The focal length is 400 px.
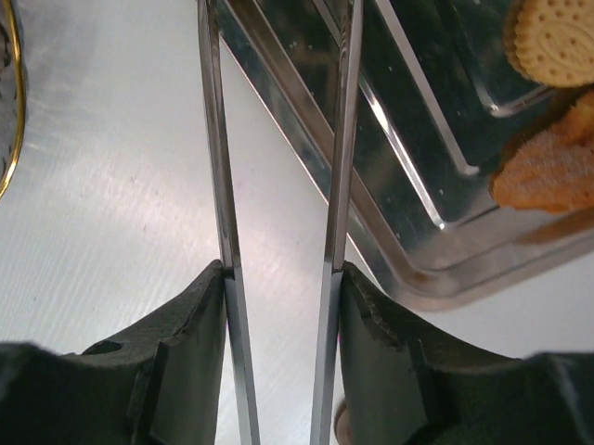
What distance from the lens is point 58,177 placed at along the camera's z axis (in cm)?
21.0

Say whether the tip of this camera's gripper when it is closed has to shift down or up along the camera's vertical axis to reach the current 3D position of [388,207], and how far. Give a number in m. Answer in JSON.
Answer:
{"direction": "up", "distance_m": 0.025}

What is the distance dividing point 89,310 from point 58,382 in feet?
0.796

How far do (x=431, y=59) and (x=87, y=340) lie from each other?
26.2 centimetres

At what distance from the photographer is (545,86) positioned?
18.2 centimetres

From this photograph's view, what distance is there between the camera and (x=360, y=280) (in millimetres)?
119

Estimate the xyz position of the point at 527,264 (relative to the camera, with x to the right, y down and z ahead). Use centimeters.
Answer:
(12.4, 2.3, 21.7)

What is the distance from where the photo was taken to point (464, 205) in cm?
20.8

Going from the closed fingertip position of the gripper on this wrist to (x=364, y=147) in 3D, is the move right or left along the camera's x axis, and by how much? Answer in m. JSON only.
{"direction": "right", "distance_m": 0.037}

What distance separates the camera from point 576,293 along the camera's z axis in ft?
0.752

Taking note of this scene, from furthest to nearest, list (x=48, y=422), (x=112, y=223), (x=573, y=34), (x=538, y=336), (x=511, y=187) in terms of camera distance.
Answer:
1. (x=538, y=336)
2. (x=112, y=223)
3. (x=511, y=187)
4. (x=573, y=34)
5. (x=48, y=422)

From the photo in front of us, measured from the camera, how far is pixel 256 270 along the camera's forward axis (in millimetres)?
231

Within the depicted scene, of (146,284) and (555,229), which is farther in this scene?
(146,284)

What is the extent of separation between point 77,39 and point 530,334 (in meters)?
0.292

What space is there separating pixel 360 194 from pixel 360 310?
0.117 meters

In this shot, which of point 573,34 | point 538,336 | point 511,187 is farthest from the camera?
point 538,336

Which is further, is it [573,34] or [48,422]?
[573,34]

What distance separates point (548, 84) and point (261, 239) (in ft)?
0.505

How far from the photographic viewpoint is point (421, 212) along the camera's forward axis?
211 mm

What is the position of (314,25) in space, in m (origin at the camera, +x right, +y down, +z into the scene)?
(0.007, -0.086, 0.175)

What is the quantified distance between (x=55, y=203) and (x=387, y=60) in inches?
7.42

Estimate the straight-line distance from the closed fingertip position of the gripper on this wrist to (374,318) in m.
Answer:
0.063

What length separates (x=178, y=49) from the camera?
0.594ft

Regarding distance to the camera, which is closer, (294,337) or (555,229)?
(555,229)

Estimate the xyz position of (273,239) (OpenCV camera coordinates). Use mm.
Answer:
(-13, 10, 222)

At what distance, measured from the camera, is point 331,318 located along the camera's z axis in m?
0.129

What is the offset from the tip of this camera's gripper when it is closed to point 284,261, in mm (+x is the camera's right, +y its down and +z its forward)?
(-3, 5, 78)
